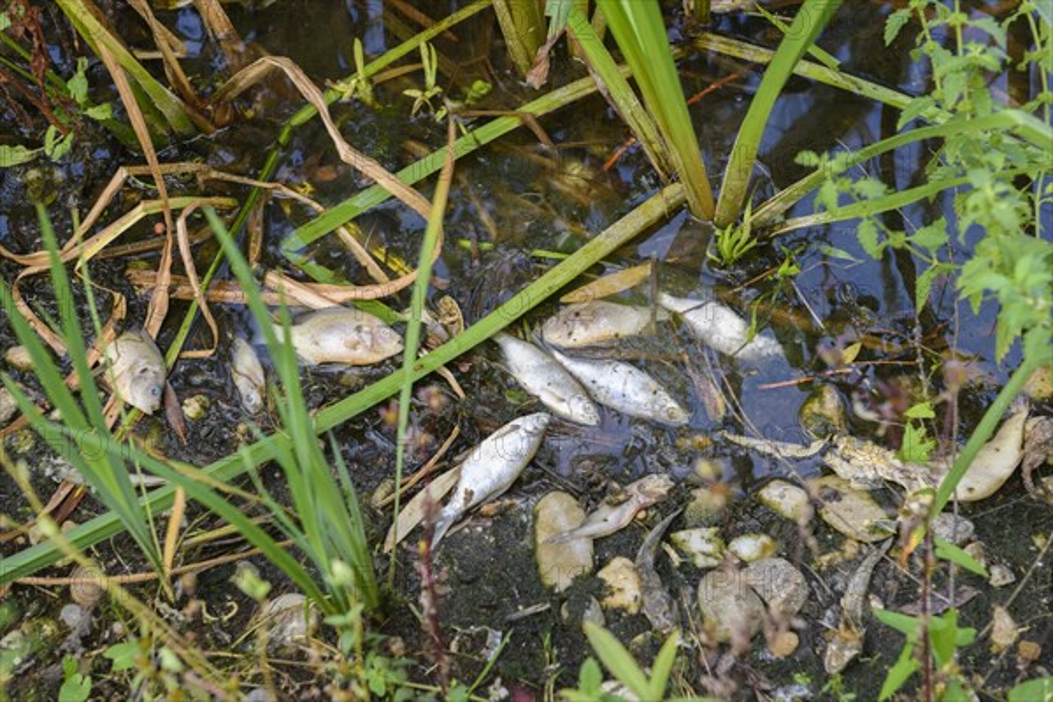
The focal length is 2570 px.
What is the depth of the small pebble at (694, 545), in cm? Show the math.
Edge pixels: (673, 547), (726, 547)
Actual size: about 3.1 cm
Size in the image = 726 - 673 = 53 px
Distance = focal length * actual size / size in the image = 2570 * 3.1 / 53 = 150.3 cm
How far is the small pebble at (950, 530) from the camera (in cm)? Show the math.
Edge pixels: (931, 528), (974, 528)
Actual size: about 2.5 cm
Size in the image = 974 - 931 = 43 px
Distance = focal length * actual size / size in the image = 2570 * 2.5 / 43 = 149.4 cm
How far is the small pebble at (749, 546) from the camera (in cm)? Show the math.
Edge pixels: (729, 553), (775, 541)
Actual size: about 2.8 cm
Size in the image = sqrt((775 - 729)^2 + (553 - 541)^2) = 48 px
Distance = focal length * actual size / size in the image = 2570 * 2.8 / 48 = 149.9 cm
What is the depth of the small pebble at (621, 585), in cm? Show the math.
Edge pixels: (619, 556), (619, 610)
Actual size: about 3.1 cm
Size in the image = 610 - 556 = 54 px
Distance = focal length * actual size / size in the image = 2570 * 3.1 / 54 = 147.5 cm
